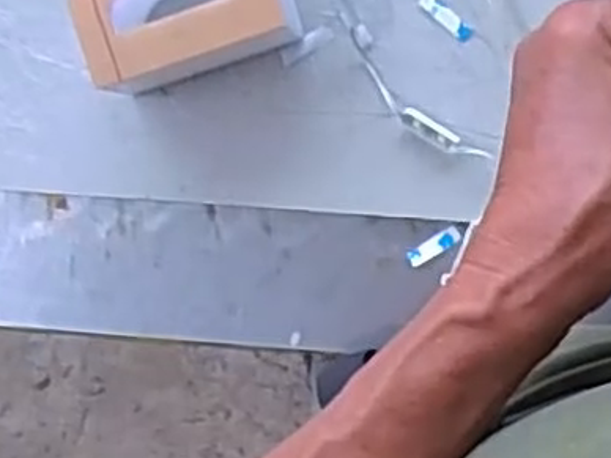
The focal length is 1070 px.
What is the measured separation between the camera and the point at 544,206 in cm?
32.0

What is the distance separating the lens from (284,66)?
47.3 cm

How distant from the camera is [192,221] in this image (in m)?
0.49

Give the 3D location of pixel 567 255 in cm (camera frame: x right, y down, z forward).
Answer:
(7.8, 0.8, 31.4)

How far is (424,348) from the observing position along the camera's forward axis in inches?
12.60

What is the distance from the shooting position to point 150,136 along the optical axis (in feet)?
1.59

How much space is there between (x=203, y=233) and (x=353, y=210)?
0.07m

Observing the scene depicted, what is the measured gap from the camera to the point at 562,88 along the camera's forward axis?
330 millimetres

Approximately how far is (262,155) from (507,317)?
0.19m

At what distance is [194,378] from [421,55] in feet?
2.94

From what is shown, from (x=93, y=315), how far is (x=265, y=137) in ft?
0.38

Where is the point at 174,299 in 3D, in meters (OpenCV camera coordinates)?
(-0.059, 0.033, 0.494)

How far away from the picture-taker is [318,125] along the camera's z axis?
0.47 m

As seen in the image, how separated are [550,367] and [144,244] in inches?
8.03

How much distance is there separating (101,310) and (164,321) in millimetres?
30

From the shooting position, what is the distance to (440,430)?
0.33m

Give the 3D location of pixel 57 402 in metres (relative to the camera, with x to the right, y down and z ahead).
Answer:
(-0.300, 0.212, 1.330)

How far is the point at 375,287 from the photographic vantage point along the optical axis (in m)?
0.48
